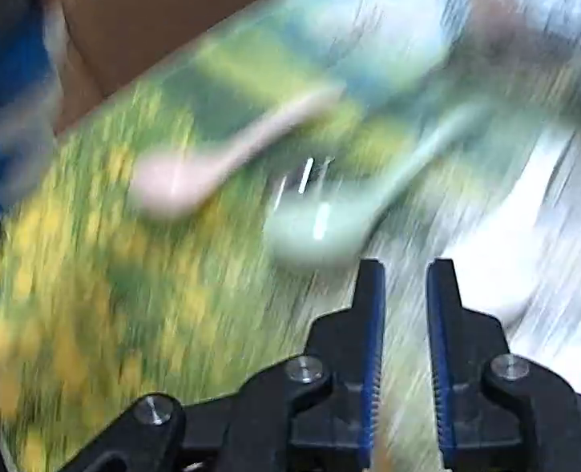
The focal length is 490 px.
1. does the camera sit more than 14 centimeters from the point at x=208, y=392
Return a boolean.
True
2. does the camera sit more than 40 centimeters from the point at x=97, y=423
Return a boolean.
False
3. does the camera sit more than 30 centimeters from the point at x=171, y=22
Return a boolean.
True
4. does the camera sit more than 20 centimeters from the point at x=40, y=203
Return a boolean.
True
